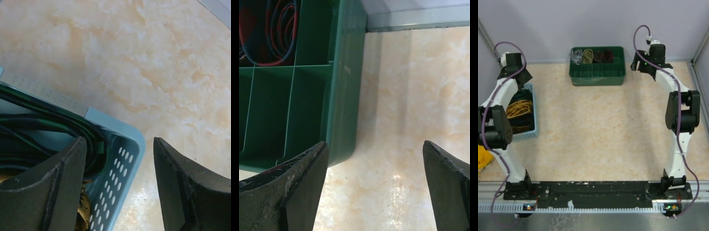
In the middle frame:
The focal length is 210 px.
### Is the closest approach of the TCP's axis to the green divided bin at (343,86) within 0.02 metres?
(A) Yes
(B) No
B

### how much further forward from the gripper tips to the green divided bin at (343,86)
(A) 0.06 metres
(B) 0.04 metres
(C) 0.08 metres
C

